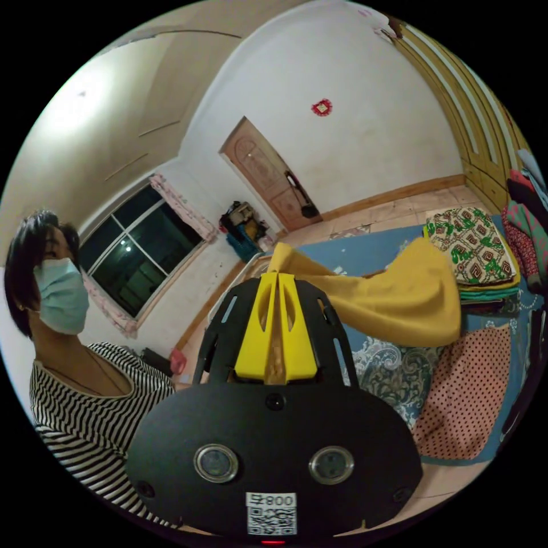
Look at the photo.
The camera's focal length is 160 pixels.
depth from camera for point 256,156
3.09 meters.
Quick one: depth of point 335,162?
About 2.46 meters from the camera.
How far into the scene is point 318,194, counting from the camera?
3.17 meters, roughly.
Work out which of point 382,172 and point 135,301 is closer to the camera.
I'd say point 382,172.
what depth is point 132,296 at
Somewhere near 3.31 meters.
From where this photo was taken, how far away is point 318,146?
It's about 2.35 meters away.
distance point 132,296 and point 318,194
~5.38 meters
